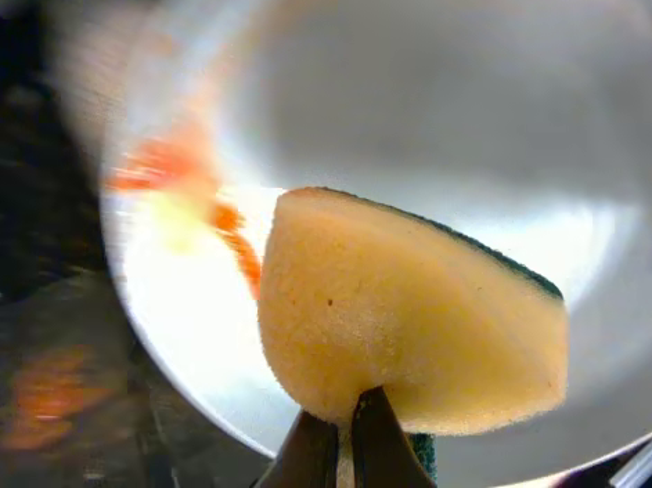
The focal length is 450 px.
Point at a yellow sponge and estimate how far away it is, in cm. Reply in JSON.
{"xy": [411, 335], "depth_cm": 8.0}
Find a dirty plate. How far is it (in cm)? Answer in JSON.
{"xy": [487, 115], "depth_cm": 13.4}
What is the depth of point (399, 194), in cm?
13.9
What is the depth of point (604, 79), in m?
0.129
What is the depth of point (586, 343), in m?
0.157
